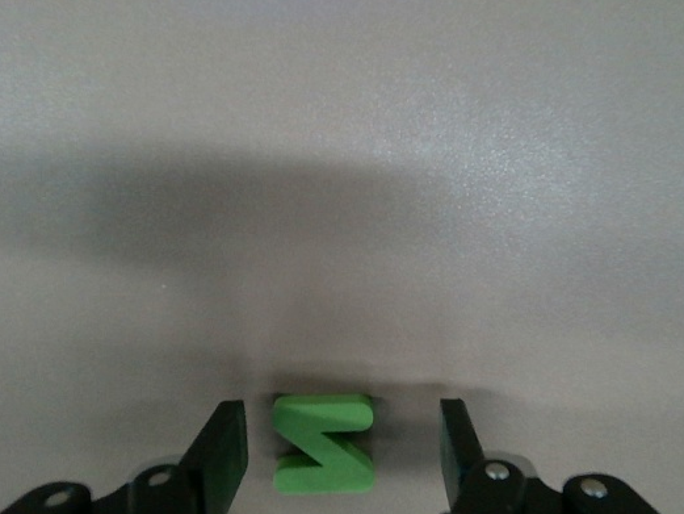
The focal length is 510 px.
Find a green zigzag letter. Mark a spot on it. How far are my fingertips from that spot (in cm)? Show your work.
Where the fingertips would meet: pixel (342, 421), depth ≈ 16.4 cm
Green zigzag letter: pixel (334, 467), depth ≈ 15.6 cm
Forward = object depth − fingertip depth = 15.6 − 16.4 = -0.8 cm
Right of the fingertips ≈ -0.2 cm
Down from the fingertips ≈ 1.1 cm
Straight-line distance = √(forward² + right² + down²) = √((-0.8)² + (-0.2)² + 1.1²) = 1.4 cm
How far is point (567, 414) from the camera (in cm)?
16.6
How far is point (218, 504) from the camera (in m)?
0.129
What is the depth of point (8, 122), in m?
0.151
